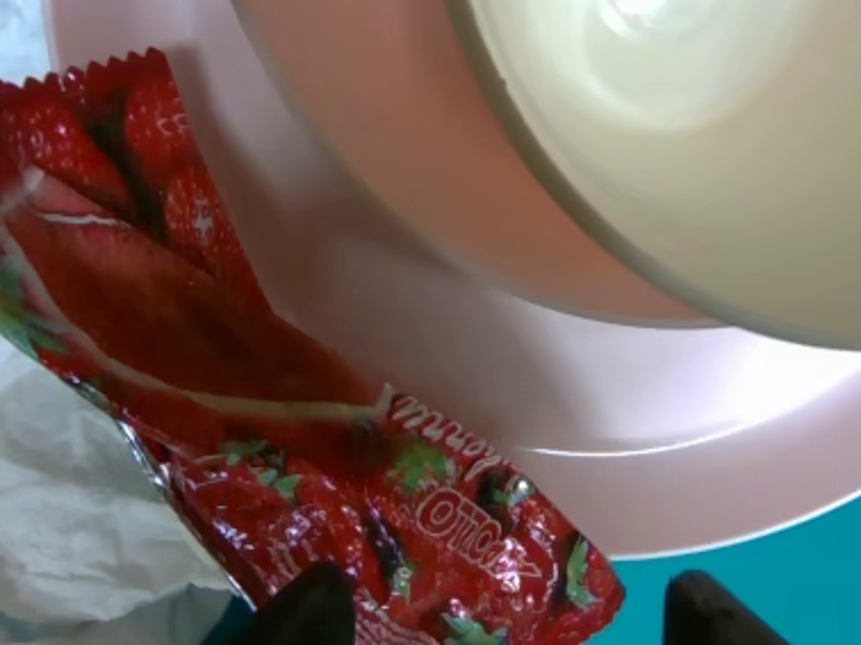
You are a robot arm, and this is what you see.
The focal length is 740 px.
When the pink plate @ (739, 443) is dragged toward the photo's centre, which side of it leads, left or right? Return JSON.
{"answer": "left"}
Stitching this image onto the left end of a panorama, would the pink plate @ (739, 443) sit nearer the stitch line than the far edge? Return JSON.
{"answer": "yes"}
